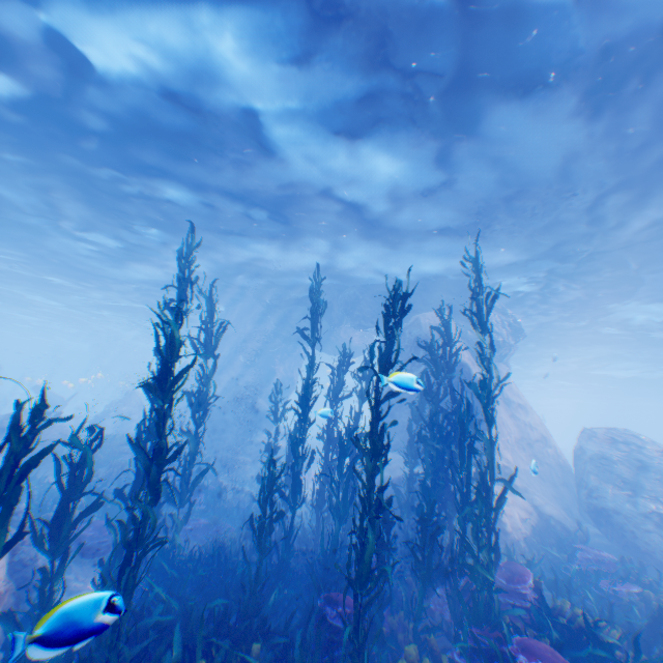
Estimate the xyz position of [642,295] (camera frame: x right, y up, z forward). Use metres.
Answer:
(16.76, 1.92, 17.84)

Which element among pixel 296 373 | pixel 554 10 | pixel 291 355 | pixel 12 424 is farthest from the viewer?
pixel 296 373

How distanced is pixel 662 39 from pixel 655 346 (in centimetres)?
2722

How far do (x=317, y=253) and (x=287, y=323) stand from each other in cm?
801

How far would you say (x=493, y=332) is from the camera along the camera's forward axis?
17.9 metres

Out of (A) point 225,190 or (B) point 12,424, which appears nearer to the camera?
(B) point 12,424

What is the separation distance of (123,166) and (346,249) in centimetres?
976

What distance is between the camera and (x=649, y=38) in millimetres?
6871

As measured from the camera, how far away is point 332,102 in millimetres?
9039

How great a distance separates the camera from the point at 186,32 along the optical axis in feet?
25.5

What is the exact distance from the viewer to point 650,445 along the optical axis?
14.2 metres

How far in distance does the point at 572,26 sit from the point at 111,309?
38.6 m

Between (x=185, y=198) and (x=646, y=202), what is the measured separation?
56.4ft

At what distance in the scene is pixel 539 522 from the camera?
11.9 m

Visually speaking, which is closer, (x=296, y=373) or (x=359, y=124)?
(x=359, y=124)

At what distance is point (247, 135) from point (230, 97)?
125 centimetres

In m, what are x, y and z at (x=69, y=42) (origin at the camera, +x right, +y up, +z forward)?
(-6.55, 7.23, 8.30)

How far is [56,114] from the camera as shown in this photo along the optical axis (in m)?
10.5

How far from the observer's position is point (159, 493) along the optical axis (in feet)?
15.8

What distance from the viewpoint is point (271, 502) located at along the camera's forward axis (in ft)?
20.7

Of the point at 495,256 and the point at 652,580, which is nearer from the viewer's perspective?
the point at 652,580

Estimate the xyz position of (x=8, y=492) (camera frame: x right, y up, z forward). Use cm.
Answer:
(-382, -190, 392)

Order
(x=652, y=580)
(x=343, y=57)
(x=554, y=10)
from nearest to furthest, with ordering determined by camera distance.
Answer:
(x=554, y=10), (x=343, y=57), (x=652, y=580)
